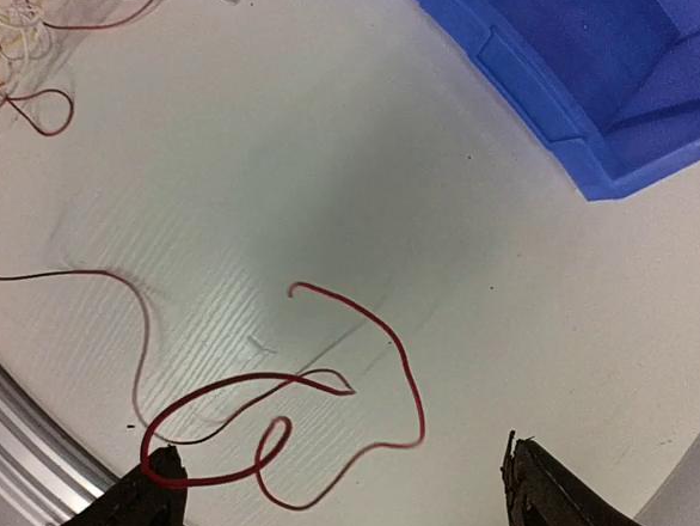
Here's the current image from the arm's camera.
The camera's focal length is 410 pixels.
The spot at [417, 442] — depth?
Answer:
24.4 centimetres
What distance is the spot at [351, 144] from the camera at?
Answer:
22.3 centimetres
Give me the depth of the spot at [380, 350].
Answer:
23.5 centimetres
